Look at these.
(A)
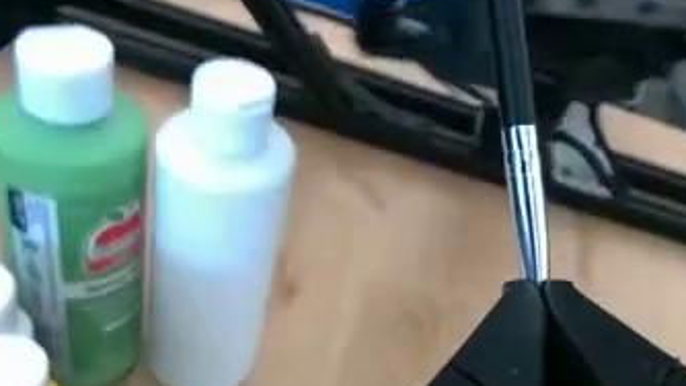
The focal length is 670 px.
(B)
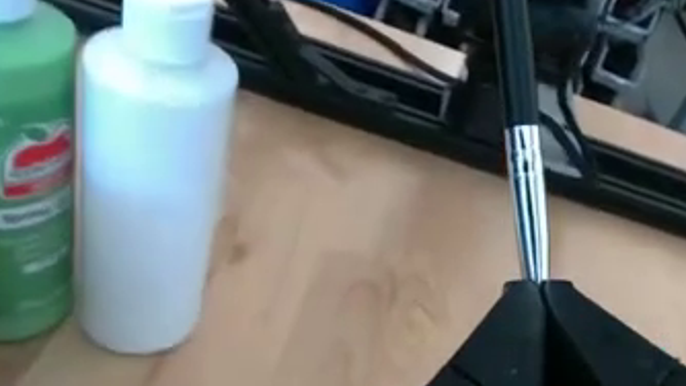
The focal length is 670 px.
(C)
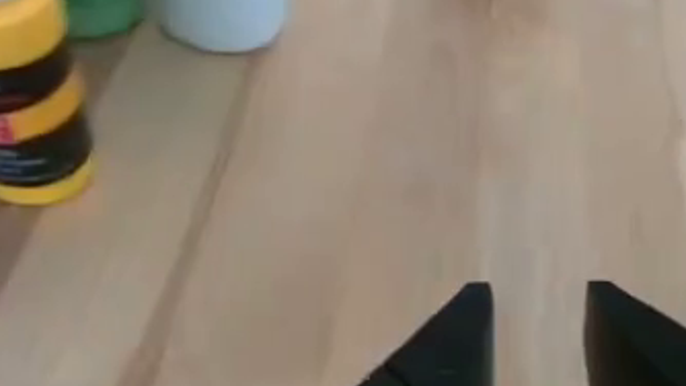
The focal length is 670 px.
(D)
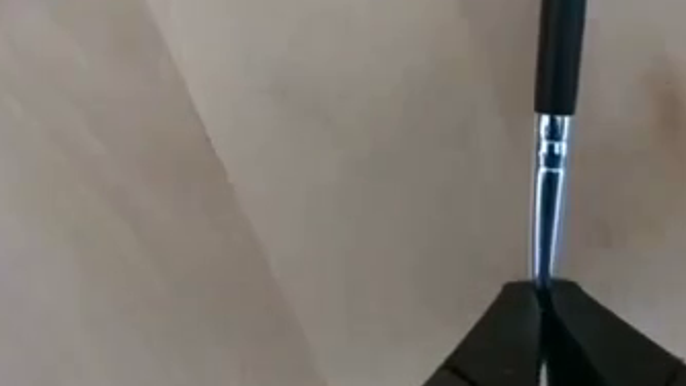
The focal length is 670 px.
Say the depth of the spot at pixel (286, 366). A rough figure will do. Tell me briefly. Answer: Roughly 13 cm from the viewpoint.
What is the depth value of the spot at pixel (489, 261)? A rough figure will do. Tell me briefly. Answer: Roughly 12 cm.
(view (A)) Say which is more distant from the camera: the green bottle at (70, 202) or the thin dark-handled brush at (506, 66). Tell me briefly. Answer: The green bottle is more distant.
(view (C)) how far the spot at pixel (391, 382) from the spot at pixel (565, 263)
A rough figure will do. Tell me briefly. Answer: Best guess: 19 cm.
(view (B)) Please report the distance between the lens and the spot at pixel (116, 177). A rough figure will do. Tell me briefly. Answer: Its depth is about 25 cm.
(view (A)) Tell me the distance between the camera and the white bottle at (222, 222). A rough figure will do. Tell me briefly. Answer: Roughly 25 cm.
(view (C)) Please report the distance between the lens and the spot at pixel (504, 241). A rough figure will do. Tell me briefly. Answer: Roughly 25 cm from the viewpoint.
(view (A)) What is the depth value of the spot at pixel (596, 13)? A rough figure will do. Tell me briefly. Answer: The depth is 21 cm.
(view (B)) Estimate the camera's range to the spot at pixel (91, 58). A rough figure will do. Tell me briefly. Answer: I'd say 23 cm.
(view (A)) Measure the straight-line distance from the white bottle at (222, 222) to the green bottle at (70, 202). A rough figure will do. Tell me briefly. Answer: The distance is about 5 cm.
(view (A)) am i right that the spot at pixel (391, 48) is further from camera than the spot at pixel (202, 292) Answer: no
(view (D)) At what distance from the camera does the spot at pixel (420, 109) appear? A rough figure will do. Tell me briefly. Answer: Roughly 11 cm.
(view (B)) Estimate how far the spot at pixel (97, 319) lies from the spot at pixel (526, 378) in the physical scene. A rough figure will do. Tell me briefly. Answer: It's about 26 cm.
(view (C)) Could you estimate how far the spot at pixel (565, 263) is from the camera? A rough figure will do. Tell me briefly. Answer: Depth: 24 cm.
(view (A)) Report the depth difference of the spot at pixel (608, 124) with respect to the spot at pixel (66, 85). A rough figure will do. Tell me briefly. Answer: 35 cm.
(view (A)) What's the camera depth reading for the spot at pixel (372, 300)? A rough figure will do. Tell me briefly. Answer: About 39 cm.
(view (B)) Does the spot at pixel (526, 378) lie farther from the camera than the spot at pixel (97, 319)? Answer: no
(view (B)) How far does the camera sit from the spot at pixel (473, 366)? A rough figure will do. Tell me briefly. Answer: Close to 7 cm.
